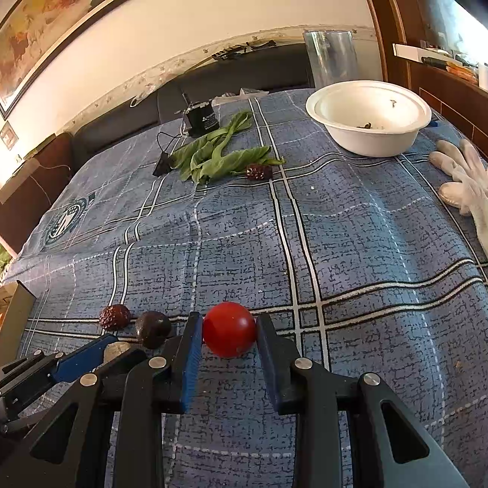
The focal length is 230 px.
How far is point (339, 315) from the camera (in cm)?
12.1
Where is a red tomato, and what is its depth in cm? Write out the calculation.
Pixel: (229, 329)
Endpoints: (229, 301), (229, 358)
Apparent size = 358 - 301 = 57 px
Physical size ≈ 3.1 cm
Depth = focal length × physical size / apparent size = 230 × 3.1 / 57 = 12.5 cm
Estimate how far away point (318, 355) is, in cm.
11.2
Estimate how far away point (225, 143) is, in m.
0.30
